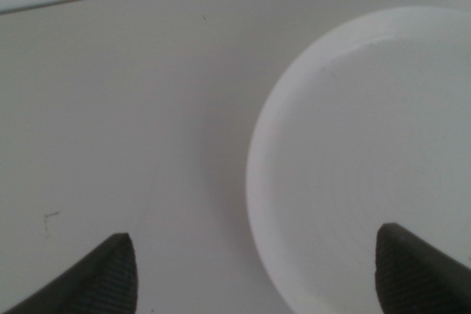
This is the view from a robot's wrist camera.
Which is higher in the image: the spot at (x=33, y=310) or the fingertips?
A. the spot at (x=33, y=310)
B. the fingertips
B. the fingertips
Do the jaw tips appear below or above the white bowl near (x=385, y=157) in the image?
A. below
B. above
A. below
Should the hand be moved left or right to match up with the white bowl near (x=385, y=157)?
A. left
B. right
B. right
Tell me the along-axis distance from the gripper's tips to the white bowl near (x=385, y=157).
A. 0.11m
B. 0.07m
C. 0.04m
A. 0.11m
